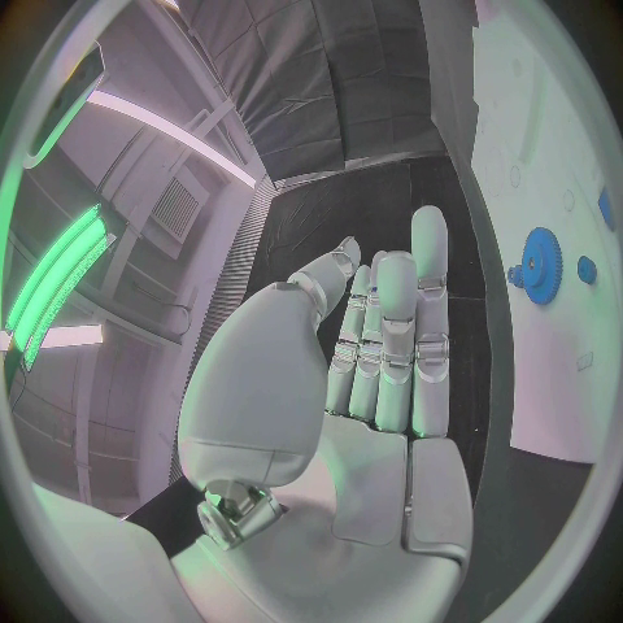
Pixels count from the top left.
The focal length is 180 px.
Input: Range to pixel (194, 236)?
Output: 162.1cm
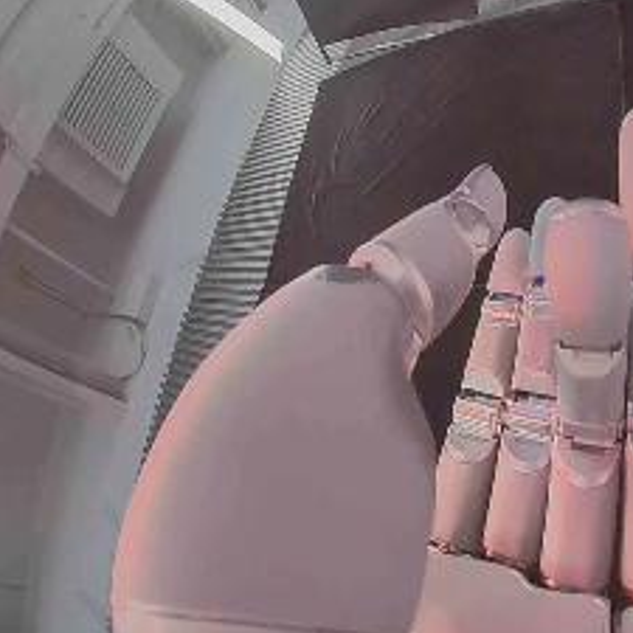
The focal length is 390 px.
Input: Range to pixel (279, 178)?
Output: 150.1cm
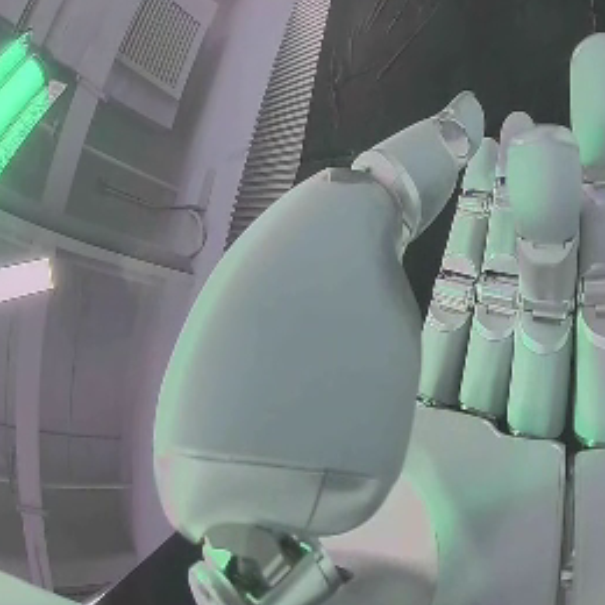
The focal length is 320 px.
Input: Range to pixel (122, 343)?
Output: 163.5cm
